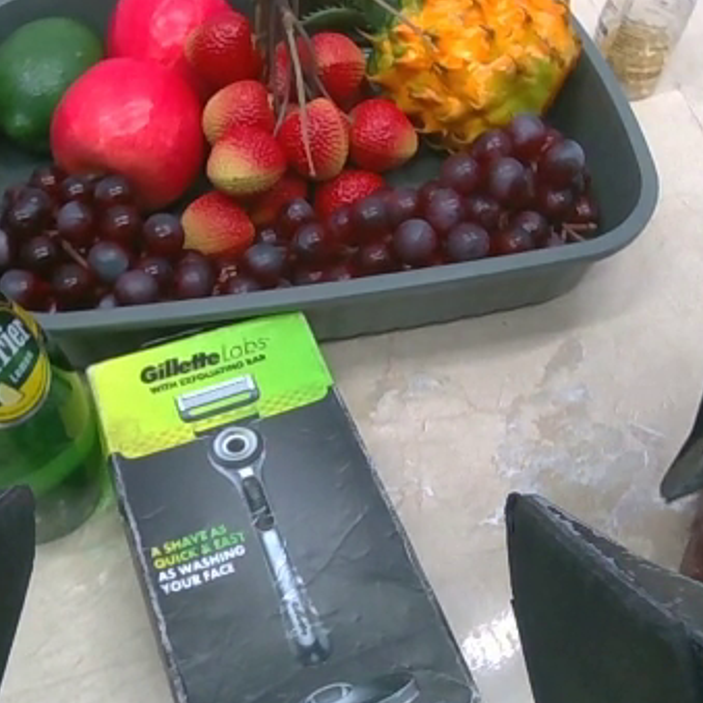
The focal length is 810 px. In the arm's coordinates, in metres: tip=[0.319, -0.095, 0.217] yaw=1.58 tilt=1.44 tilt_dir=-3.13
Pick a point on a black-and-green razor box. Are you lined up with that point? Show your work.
Black-and-green razor box: at (278, 550)
Going straight down, the gripper lands at: (287, 701)
Error right in the picture ≈ -0.004 m
Error up in the picture ≈ 0.054 m
Picture right, in the arm's axes = (cos(yaw), sin(yaw)) = (cos(1.58), sin(1.58)) = (-0.009, 1.000)
Picture up, in the arm's axes = (-sin(yaw), cos(yaw)) = (-1.000, -0.009)
Move = error right × picture right + error up × picture up = -0.004 × (-0.009, 1.000) + 0.054 × (-1.000, -0.009) = (-0.054, -0.004) m
Goal = tip + move = (0.319, -0.095) + (-0.054, -0.004) = (0.265, -0.099) m
Distance to move = √((-0.054)² + (-0.004)²) = 0.054 m
Lined up (within 0.02 m)? 0.054 ≥ 0.02, so no
